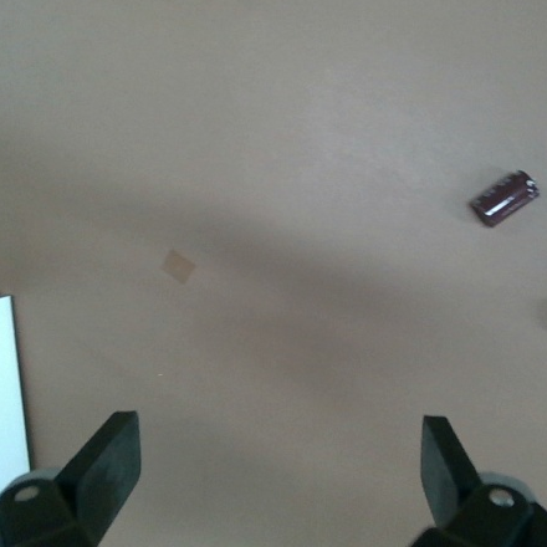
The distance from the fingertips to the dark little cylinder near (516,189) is 34.0 cm.
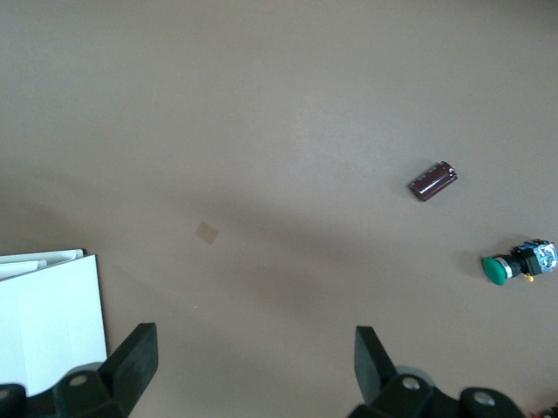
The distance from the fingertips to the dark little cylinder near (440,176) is 34.9 cm.
